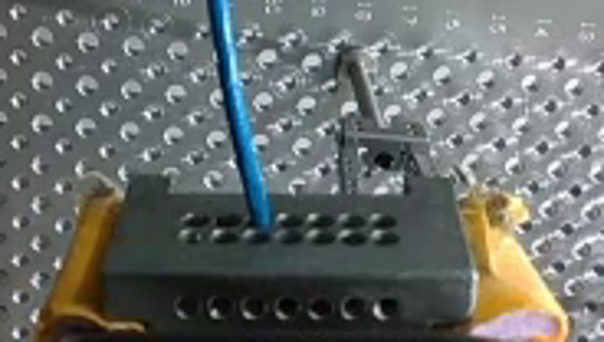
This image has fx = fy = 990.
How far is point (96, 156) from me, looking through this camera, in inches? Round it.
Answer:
roughly 19 in
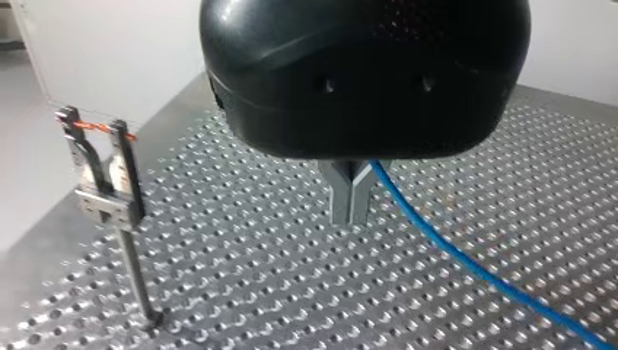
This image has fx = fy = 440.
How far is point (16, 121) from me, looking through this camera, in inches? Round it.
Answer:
roughly 62 in
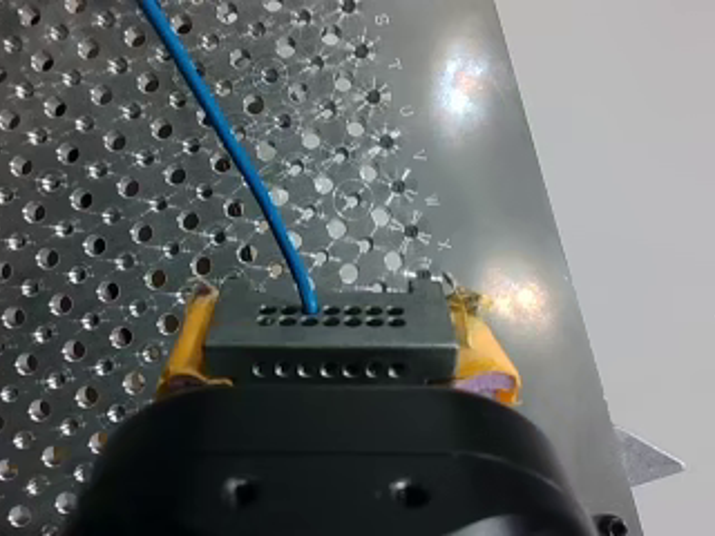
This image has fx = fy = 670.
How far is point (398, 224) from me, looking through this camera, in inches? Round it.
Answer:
roughly 12 in
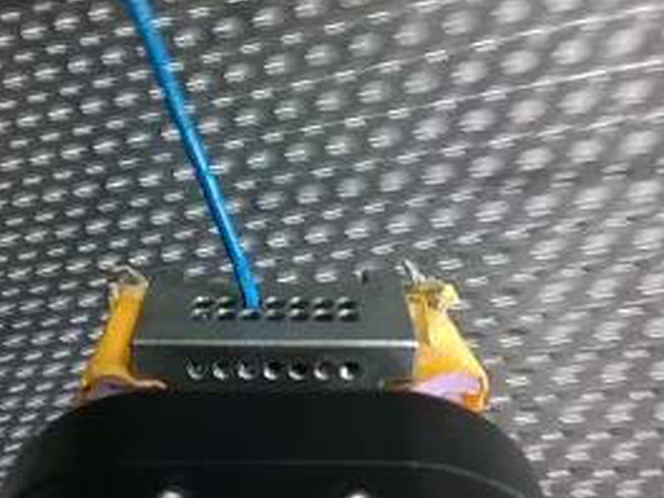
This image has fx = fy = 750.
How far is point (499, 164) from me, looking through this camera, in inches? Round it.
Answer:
roughly 13 in
